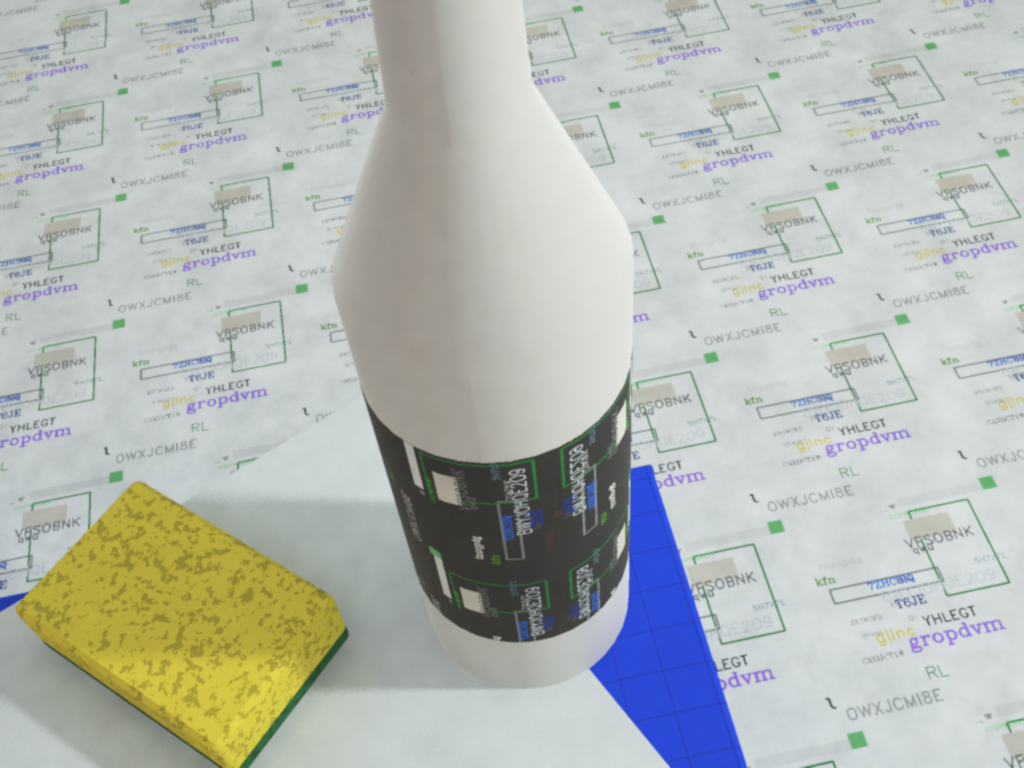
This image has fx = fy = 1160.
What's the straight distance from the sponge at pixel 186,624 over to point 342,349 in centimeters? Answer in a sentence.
The straight-line distance between the sponge at pixel 186,624 and point 342,349 is 96.7 centimeters.
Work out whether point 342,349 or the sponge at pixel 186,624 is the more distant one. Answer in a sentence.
Of point 342,349 and the sponge at pixel 186,624, the more distant from the viewpoint is point 342,349.
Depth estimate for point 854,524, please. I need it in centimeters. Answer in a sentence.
In camera coordinates, point 854,524 has a depth of 117.7 centimeters.
